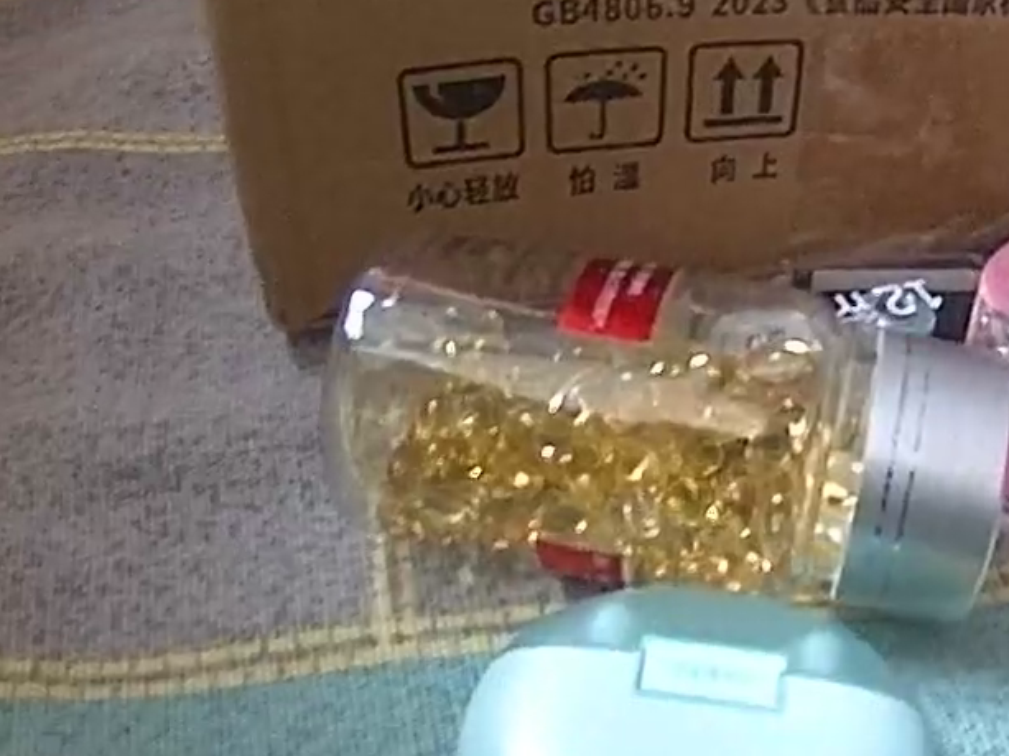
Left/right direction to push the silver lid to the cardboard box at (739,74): left.
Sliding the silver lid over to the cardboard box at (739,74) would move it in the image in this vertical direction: up.
